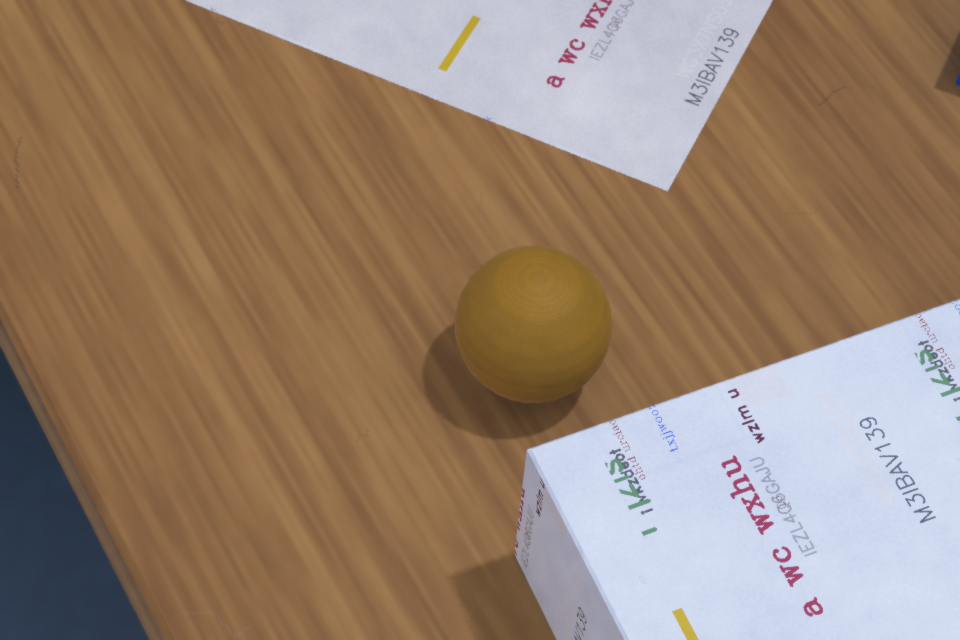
is the camera less than 120 cm away from the ball @ (533, 324)
yes
How far is the surface at (850, 550) from me, looking through this camera?
Estimated at 52.5 cm.
Can you estimate how far the surface at (589, 187) is from the ball @ (533, 324)?
It's about 8.9 cm.
Estimate the distance between the camera and the surface at (589, 187).
Roughly 65.4 cm.
distance from camera to the surface at (654, 336)?
Its depth is about 62.5 cm.
Along the viewing direction, how far away is the surface at (407, 217)?
Depth: 64.5 cm.
From the surface at (934, 285), how far is the surface at (407, 217)?
15.5 cm or so.
